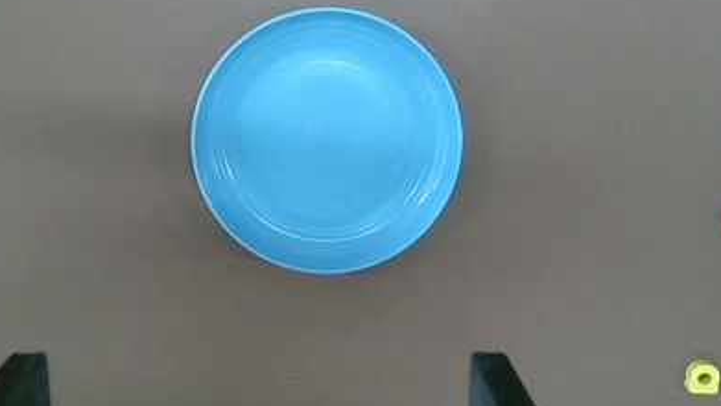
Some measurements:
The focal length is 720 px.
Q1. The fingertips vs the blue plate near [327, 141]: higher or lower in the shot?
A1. Lower.

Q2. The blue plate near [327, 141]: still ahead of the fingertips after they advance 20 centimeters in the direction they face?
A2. Yes.

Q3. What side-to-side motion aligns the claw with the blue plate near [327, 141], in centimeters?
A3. 2.5 to the right

